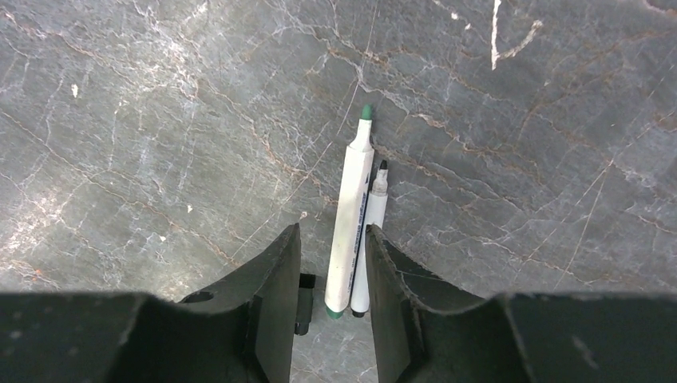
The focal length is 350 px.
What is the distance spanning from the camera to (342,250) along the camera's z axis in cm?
17.0

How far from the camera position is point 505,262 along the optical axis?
0.596ft

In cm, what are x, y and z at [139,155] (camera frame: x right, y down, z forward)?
(-9.5, -1.8, 16.5)

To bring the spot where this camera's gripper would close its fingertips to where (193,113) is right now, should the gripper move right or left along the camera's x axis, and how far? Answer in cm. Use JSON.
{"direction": "left", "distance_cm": 6.4}

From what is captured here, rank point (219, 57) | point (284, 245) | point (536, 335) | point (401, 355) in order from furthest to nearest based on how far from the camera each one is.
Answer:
1. point (219, 57)
2. point (284, 245)
3. point (401, 355)
4. point (536, 335)

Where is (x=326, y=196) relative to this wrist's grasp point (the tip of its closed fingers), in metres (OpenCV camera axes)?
(-0.004, -0.015, 0.021)

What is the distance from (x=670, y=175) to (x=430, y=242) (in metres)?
0.116

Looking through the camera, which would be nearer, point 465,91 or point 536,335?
point 536,335

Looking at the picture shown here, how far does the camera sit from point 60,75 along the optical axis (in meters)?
0.153

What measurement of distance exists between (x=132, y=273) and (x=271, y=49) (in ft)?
0.464

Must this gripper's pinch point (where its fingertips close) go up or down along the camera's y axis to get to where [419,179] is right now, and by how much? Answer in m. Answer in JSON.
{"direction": "up", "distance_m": 0.023}

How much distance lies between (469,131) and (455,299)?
10.5 cm

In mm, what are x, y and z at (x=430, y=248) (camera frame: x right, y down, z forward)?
(49, 29, 179)

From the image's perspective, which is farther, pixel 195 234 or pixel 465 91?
pixel 195 234

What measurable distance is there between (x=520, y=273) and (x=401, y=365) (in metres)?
0.147

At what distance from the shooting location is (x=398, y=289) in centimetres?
8.0

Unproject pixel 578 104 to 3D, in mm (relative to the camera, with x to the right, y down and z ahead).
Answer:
(108, -40, 153)

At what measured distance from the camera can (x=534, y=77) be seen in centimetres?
14.9

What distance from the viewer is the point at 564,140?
0.520 feet

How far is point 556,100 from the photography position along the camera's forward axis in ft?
0.499

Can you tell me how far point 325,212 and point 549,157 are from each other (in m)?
0.110

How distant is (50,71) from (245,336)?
167mm

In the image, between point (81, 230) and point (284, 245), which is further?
point (81, 230)

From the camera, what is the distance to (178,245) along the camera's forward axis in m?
0.182

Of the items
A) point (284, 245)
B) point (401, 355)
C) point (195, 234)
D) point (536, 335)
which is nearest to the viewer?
point (536, 335)

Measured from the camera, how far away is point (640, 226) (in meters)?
0.173

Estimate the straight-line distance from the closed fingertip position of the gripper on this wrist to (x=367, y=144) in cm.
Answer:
4.2
